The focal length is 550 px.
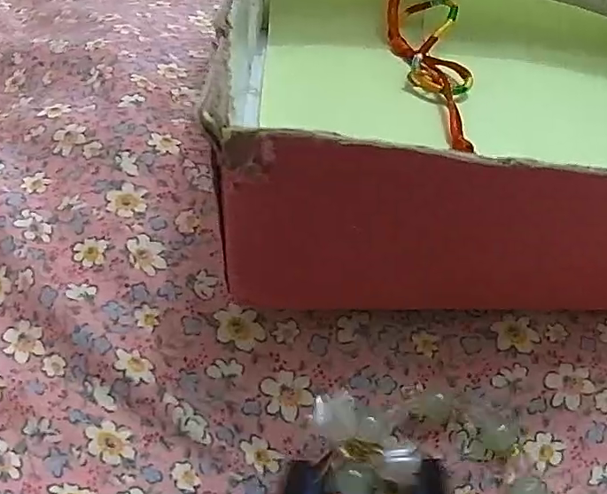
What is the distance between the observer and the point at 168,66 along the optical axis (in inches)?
7.42

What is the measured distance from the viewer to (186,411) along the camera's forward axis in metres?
0.109

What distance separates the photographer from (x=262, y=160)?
0.092 meters

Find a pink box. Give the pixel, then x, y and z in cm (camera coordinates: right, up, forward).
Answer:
(547, 244), at (5.0, 0.2, 10.5)

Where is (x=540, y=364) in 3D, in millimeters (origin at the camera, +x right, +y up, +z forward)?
(56, -26, 118)

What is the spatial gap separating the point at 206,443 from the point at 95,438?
0.96 inches

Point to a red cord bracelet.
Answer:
(421,57)

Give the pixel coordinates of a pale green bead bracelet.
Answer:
(354, 484)

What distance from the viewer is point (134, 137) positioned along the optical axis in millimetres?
158

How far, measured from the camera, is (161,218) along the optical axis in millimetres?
141

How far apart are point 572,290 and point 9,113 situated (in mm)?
188

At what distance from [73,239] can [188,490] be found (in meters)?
0.073

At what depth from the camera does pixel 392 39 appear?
21.4 cm

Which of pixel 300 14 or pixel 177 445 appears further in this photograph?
pixel 300 14

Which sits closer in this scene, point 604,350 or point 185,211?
point 604,350

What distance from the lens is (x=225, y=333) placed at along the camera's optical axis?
0.401 feet

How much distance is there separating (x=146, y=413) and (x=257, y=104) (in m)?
0.110

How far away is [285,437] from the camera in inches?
4.22

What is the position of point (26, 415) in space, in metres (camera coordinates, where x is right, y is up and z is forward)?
(-0.062, -0.034, 0.105)

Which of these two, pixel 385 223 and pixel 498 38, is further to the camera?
pixel 498 38
